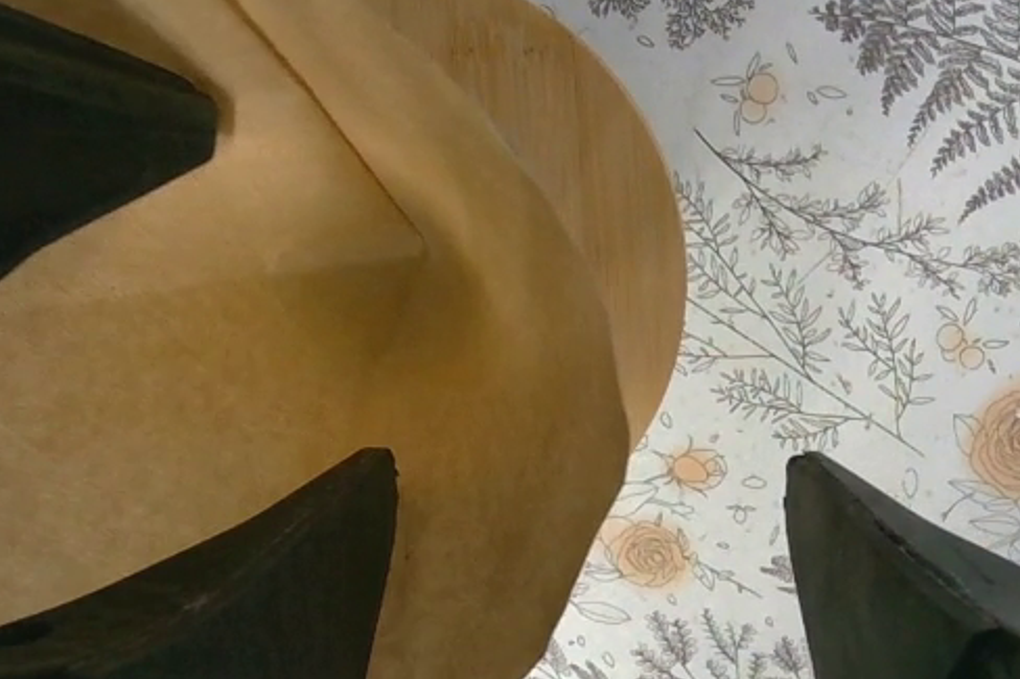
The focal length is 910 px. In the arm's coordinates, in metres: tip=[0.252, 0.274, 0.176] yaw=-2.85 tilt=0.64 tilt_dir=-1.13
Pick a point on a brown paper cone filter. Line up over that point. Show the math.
Brown paper cone filter: at (398, 283)
Where the gripper would land: (588, 466)
Gap right in the image ~ -0.034 m
Gap up in the image ~ 0.029 m
Image right, in the arm's axes = (cos(yaw), sin(yaw)) = (cos(-2.85), sin(-2.85)) = (-0.958, -0.287)
Image up, in the arm's axes = (-sin(yaw), cos(yaw)) = (0.287, -0.958)
Move = gap right * image right + gap up * image up = -0.034 * (-0.958, -0.287) + 0.029 * (0.287, -0.958) = (0.041, -0.018) m
New position = tip + move = (0.252, 0.274) + (0.041, -0.018) = (0.293, 0.256) m
Distance to move = sqrt(0.041**2 + (-0.018)**2) = 0.045 m
Already lined up (within 0.02 m)? 0.045 >= 0.02, so no
